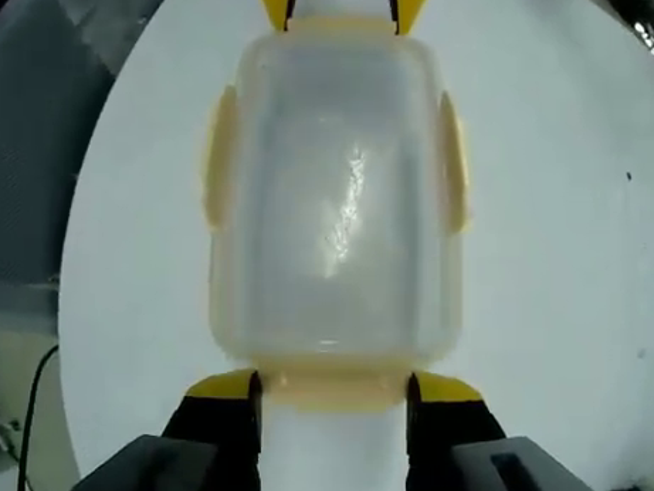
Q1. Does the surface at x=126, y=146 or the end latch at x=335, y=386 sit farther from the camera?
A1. the surface at x=126, y=146

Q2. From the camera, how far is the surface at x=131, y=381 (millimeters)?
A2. 177 millimeters

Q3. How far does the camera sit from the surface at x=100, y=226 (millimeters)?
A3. 195 millimeters

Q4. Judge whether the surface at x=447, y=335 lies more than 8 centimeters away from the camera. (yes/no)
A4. yes

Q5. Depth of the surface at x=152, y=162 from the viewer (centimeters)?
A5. 20.4 centimeters

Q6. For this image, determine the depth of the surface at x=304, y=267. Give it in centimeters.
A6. 17.2 centimeters

